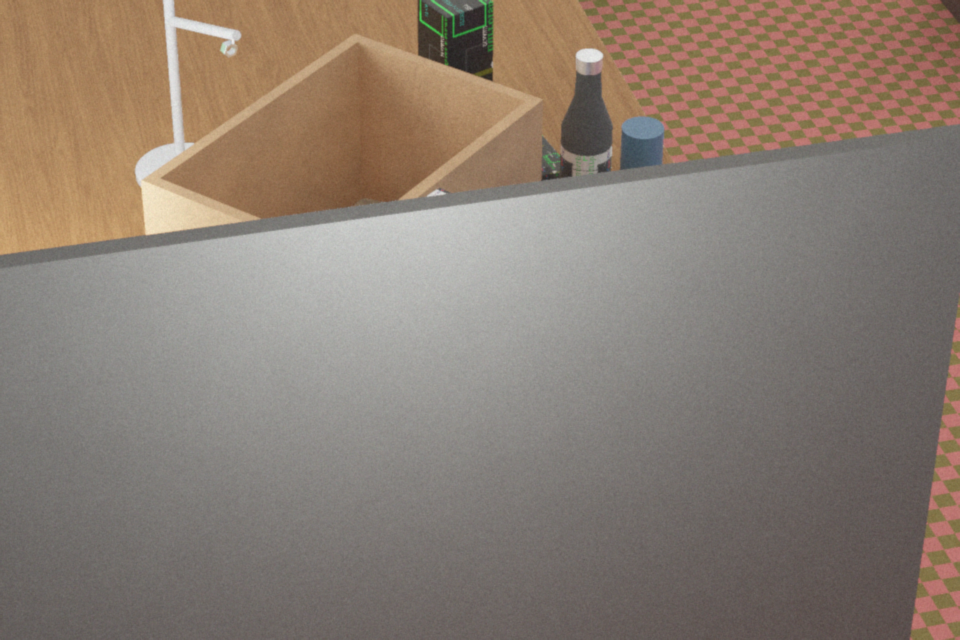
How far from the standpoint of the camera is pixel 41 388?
2112 millimetres

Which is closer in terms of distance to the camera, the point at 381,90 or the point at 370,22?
the point at 381,90

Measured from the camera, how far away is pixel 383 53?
2.877 metres

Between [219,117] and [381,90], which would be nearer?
[381,90]

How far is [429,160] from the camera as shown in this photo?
114.95 inches

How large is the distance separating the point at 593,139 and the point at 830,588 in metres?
0.649

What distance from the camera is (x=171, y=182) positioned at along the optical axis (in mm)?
2676

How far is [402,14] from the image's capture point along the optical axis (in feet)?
11.136

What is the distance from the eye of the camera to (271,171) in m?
2.832

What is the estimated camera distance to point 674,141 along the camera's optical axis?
4588 mm

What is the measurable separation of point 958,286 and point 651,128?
789mm

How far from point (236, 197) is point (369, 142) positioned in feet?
0.768

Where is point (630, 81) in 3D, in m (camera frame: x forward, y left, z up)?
(4.761, -0.286, 0.453)

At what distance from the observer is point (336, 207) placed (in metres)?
2.976

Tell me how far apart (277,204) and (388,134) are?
0.548 feet

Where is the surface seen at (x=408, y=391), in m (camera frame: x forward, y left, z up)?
(2.213, 0.063, -0.063)

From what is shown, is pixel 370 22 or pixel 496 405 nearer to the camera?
pixel 496 405

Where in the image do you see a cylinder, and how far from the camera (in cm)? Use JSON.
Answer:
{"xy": [641, 143], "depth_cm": 301.5}
